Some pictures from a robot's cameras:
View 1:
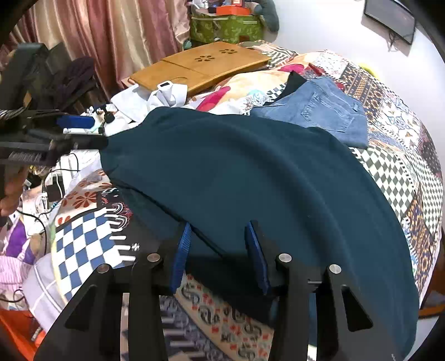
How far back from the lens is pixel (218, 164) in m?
Around 0.159 metres.
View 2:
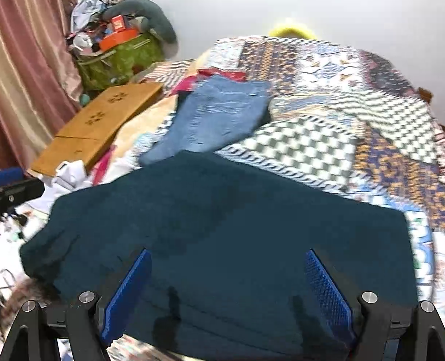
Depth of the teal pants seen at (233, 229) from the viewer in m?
Around 0.206 metres.
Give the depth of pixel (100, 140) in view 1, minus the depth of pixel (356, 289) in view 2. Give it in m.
0.061 metres.
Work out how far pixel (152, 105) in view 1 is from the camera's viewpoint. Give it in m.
Around 0.397 metres.
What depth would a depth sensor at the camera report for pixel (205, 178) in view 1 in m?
Around 0.150 metres.
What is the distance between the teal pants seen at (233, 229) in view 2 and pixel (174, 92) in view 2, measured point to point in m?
Around 0.567 metres.
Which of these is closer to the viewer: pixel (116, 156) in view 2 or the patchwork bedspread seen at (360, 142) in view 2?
The patchwork bedspread seen at (360, 142) in view 2.
